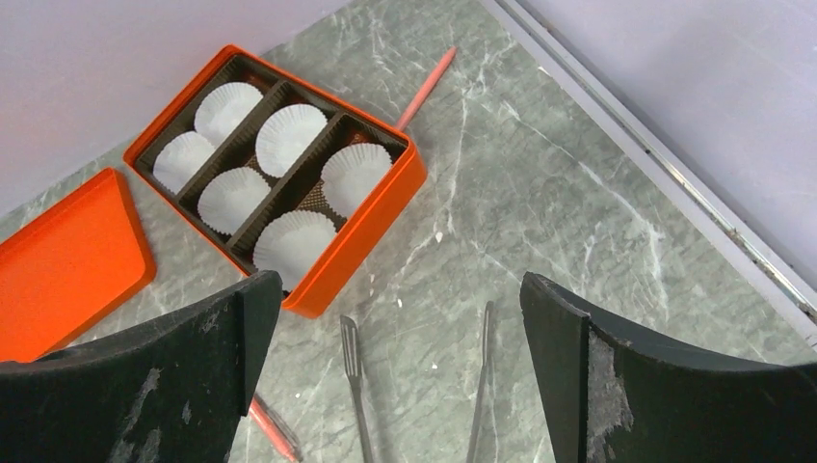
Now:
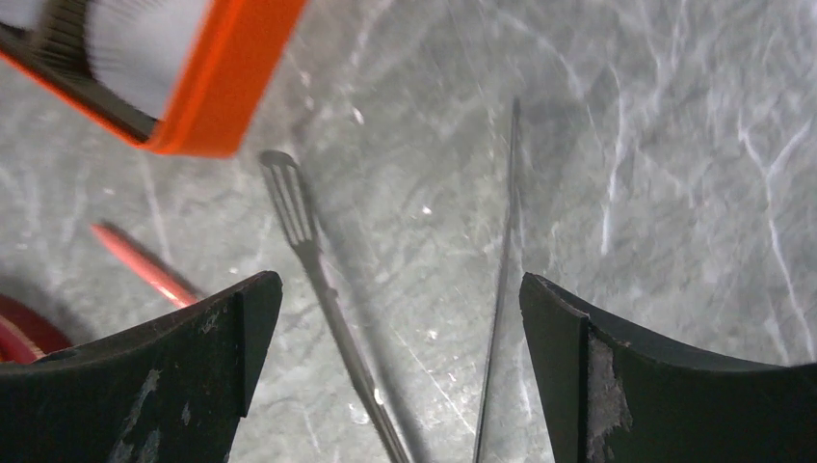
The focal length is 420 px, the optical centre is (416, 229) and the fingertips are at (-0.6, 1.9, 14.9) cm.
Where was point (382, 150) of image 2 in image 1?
[411, 325]
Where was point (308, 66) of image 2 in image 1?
[375, 271]
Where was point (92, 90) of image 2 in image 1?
[250, 267]
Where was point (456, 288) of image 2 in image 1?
[448, 424]
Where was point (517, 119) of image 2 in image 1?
[491, 314]
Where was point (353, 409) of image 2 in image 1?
out of view
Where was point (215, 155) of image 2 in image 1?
[308, 315]
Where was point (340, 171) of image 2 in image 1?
[383, 335]
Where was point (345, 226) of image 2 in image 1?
[380, 371]
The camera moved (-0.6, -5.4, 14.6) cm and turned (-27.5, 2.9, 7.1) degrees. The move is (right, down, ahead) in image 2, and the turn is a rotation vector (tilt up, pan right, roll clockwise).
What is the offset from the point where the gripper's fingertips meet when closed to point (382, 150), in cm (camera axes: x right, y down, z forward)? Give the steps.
In image 1: (411, 325)
Lens distortion: small
With the camera's turn undone = (411, 325) rotated by (27.5, -2.9, -7.1) degrees = (388, 121)
Shift in y = 121 - 150 = -29 px
Pixels from centre = 121 - 229 = -108 px
Depth = (focal length · move down - pixels from centre · move ahead) / shift = (420 · (-5.4) - (-108) · 14.6) / (-29) = (-2268 - (-1576.8)) / (-29) = -691.2 / (-29) = 23.8 cm
Right of the camera = (x - centre x) · depth / focal length = (382 - 416) · 23.8 / 420 = -1.9 cm
Down from the camera = (y - centre y) · depth / focal length = (150 - 229) · 23.8 / 420 = -4.5 cm
Offset = (right, down, depth) - fingertips = (-1.9, -4.5, 23.8) - (-0.6, 1.9, 14.9) = (-1.3, -6.4, 8.9) cm
Between the fingers? no
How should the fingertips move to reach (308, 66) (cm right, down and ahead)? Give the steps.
In image 1: (375, 271)
Lens distortion: small
With the camera's turn undone = (375, 271) rotated by (27.5, -2.9, -7.1) degrees = (342, 68)
Shift in x = 342 - 308 = 34 px
Pixels from centre = 342 - 416 = -74 px
Depth = (focal length · move right - pixels from centre · move ahead) / shift = (420 · (-0.6) - (-74) · 14.6) / 34 = (-252 - (-1080.4)) / 34 = 828.4 / 34 = 24.4 cm
Right of the camera = (x - centre x) · depth / focal length = (308 - 416) · 24.4 / 420 = -6.3 cm
Down from the camera = (y - centre y) · depth / focal length = (66 - 229) · 24.4 / 420 = -9.5 cm
Offset = (right, down, depth) - fingertips = (-6.3, -9.5, 24.4) - (-0.6, 1.9, 14.9) = (-5.7, -11.4, 9.5) cm
Between the fingers? no
